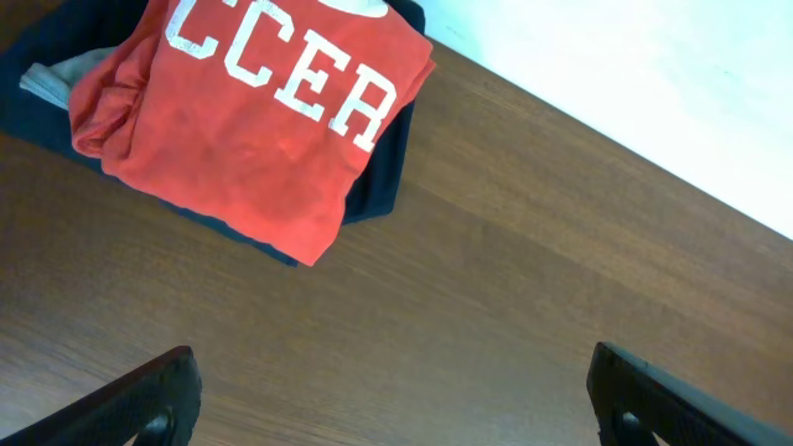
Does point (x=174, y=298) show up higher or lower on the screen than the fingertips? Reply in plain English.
In the image, point (x=174, y=298) appears higher than the fingertips.
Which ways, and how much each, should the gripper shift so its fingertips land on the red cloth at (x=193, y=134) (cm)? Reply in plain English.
My fingers reach the red cloth at (x=193, y=134) once I move 13.0 centimeters to the left, 1.1 centimeters up and 18.4 centimeters forward.
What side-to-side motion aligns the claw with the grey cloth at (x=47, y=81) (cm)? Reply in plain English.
The left/right displacement of the grey cloth at (x=47, y=81) relative to the tool tip is 23.5 centimeters to the left.
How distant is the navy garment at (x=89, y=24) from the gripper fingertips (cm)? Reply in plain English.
The gap from the gripper tips to the navy garment at (x=89, y=24) is around 35.6 centimeters.
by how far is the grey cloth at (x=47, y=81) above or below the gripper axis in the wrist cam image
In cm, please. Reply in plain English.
The TCP, moving up or down in the tool frame to center on the grey cloth at (x=47, y=81), needs to go 4.1 centimeters up.
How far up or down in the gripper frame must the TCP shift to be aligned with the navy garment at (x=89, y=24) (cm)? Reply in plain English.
In the end effector's frame, the vertical correction needed to align with the navy garment at (x=89, y=24) is 7.5 centimeters up.
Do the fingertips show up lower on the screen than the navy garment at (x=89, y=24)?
Yes.
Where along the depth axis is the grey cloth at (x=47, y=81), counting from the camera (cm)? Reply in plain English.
Seen from the camera, the grey cloth at (x=47, y=81) lies at a depth of 26.8 centimeters.
